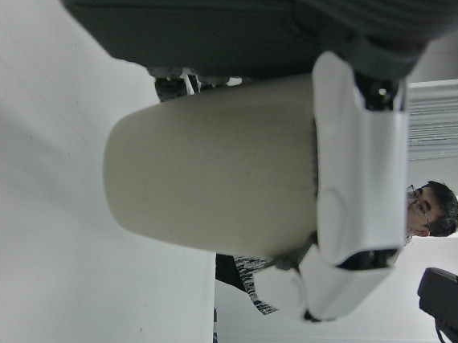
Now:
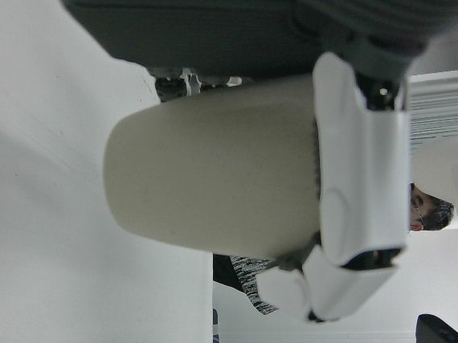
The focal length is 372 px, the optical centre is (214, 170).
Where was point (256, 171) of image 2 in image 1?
moved
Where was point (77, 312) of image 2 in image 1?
[85, 289]
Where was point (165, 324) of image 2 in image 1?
[169, 313]
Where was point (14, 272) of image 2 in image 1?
[24, 238]
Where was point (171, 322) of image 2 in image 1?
[175, 312]
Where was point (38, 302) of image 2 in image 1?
[47, 273]
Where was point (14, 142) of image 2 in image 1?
[30, 104]
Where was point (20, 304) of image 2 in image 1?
[29, 272]
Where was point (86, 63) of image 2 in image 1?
hidden
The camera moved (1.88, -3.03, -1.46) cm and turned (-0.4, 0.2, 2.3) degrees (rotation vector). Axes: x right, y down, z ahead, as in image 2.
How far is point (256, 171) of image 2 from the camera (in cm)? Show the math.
Match in image 1: it moved, so can't triangulate
Estimated depth ≈ 10.2 cm
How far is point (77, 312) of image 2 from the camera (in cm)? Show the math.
Match in image 1: (85, 289)
Lens distortion: small
With the camera's turn undone = (85, 289) rotated by (0.4, -0.2, -2.3) degrees = (89, 291)
Parallax in y = 291 - 312 = -21 px
Pixels from centre = 291 - 170 = 121 px
Depth = (focal length × move down - pixels from centre × move ahead) / parallax = (372 × (-3.03) - 121 × (-1.46)) / (-21) = (-1127.16 - (-176.66)) / (-21) = -950.5 / (-21) = 45.3 cm
